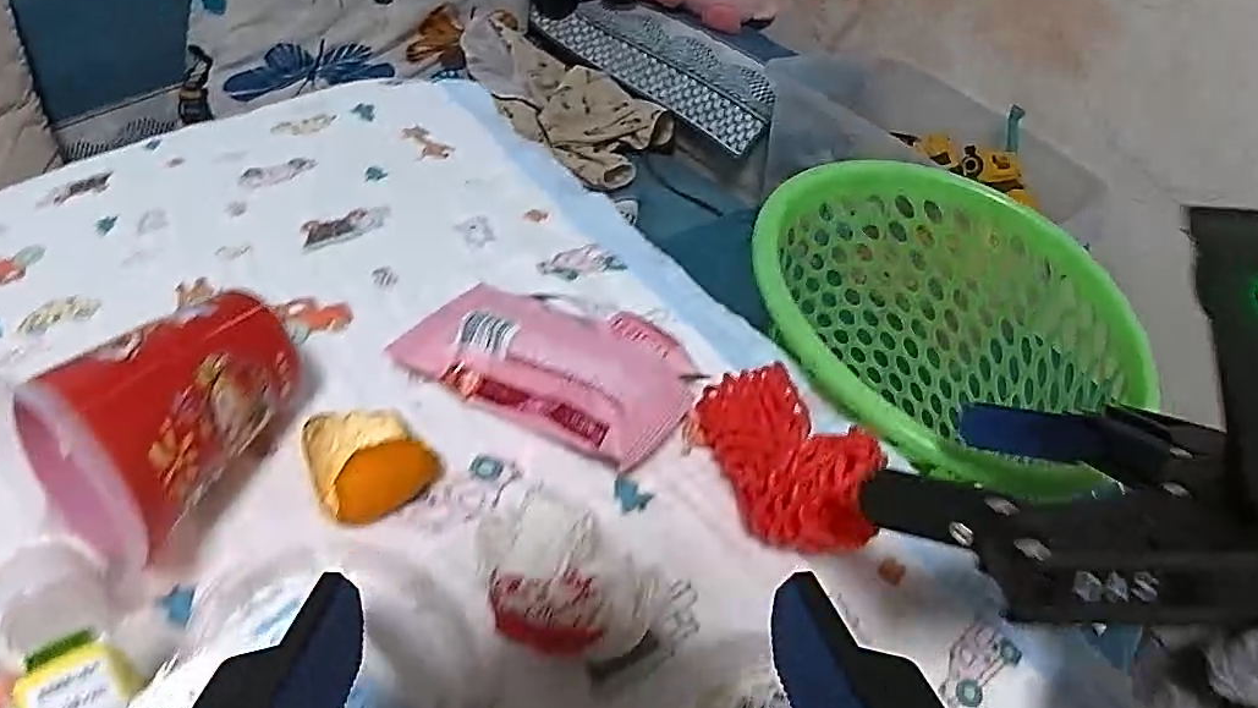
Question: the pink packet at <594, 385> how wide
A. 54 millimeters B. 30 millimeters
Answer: A. 54 millimeters

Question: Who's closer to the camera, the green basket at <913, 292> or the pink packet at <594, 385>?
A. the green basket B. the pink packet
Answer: B. the pink packet

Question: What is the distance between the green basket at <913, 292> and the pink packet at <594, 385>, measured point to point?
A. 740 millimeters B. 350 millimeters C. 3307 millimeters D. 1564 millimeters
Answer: B. 350 millimeters

